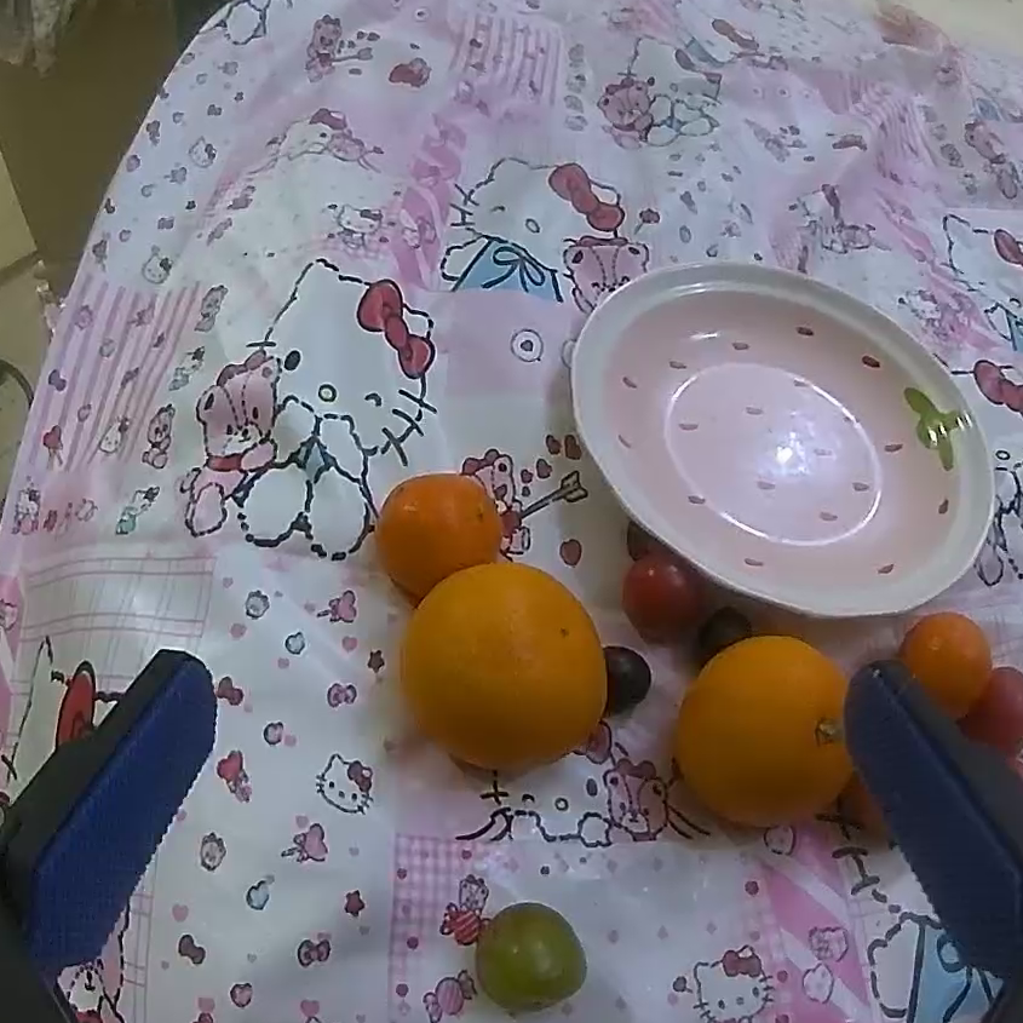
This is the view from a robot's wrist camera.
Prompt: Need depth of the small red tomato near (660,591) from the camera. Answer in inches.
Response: 10.0 inches from the camera.

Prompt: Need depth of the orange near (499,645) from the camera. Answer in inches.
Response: 8.0 inches from the camera.

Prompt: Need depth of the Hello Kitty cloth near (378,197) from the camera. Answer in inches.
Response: 14.5 inches from the camera.

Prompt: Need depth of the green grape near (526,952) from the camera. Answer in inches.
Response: 6.5 inches from the camera.

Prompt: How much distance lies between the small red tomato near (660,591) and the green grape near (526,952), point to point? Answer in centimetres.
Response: Roughly 13.1 centimetres.

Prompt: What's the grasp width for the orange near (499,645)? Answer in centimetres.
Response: Probably around 5.9 centimetres.

